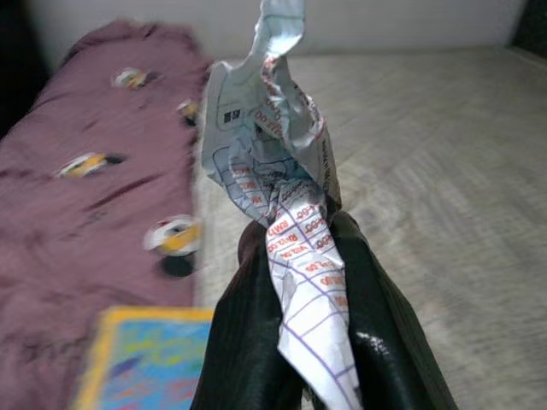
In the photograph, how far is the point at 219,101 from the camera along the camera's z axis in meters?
0.089

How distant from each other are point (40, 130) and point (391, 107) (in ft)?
3.016

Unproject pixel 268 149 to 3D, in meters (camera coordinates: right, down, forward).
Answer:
(-0.001, -0.014, 0.087)

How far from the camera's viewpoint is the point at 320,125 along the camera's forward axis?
7.8 cm

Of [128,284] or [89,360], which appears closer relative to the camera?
[89,360]

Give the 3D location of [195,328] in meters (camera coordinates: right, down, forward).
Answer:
(-0.096, 0.154, 0.430)

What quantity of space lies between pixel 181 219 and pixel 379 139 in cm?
50.6

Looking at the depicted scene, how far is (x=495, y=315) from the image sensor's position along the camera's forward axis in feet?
1.490

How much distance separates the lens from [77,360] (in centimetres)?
38.3

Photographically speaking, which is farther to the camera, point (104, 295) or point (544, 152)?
point (544, 152)

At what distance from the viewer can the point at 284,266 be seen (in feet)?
0.208

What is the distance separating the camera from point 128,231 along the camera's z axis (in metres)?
0.568

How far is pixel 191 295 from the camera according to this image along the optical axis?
1.587 feet

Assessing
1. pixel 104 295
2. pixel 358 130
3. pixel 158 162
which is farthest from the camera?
pixel 358 130

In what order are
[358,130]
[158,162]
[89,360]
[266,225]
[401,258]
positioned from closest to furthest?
1. [266,225]
2. [89,360]
3. [401,258]
4. [158,162]
5. [358,130]

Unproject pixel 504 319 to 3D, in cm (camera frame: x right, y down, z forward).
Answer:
(30.3, 14.9, 45.0)

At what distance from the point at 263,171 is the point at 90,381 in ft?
1.288

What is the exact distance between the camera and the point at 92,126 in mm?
863

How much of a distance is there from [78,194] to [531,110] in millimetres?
1130

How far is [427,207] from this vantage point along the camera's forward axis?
63.0 centimetres

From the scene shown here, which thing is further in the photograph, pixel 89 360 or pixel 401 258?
pixel 401 258

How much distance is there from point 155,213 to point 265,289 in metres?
0.577

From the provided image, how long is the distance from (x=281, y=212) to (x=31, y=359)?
0.427 metres
